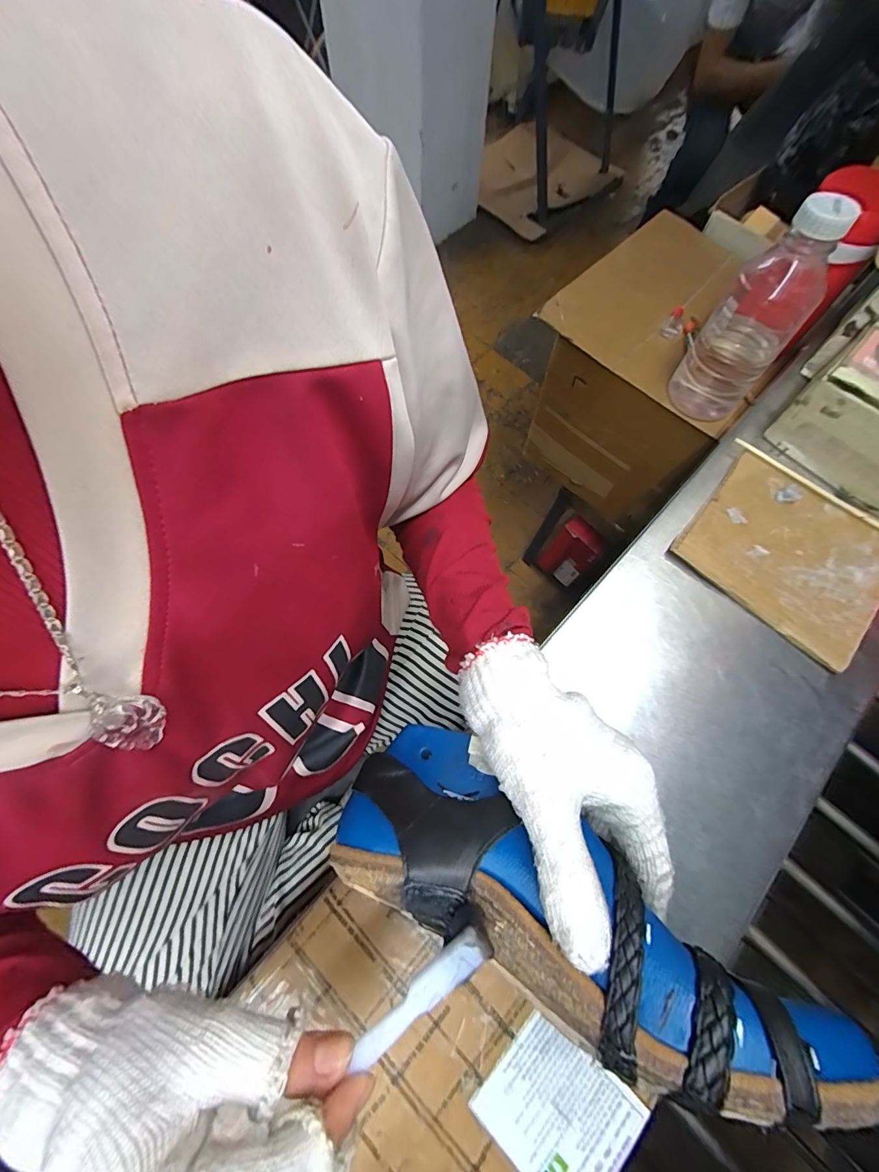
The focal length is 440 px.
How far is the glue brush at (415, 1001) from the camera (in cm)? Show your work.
Opposite edges: (483, 922), (351, 1073)
True size across the line of sight ~ 8.5 cm
Size in the image = sqrt((483 - 351)**2 + (1073 - 922)**2) = 201 px
Distance = focal length * true size / size in the image = 440 * 8.5 / 201 = 18.6 cm
